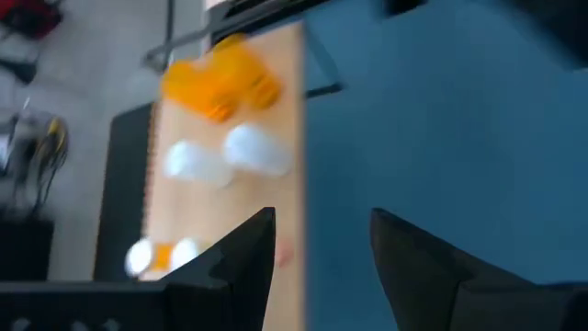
measured depth of the spot at 559,105 (inches) ... 12.5
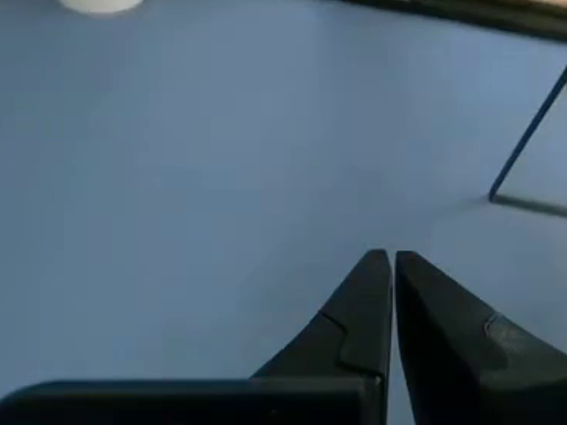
measured depth of the spot at 477,23 (inches) ... 23.6
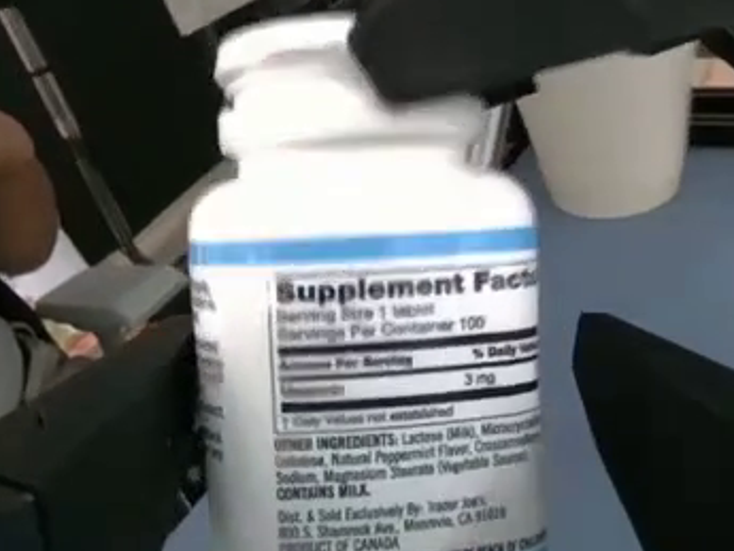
measured depth of the spot at 124,107 (inches) ... 95.7
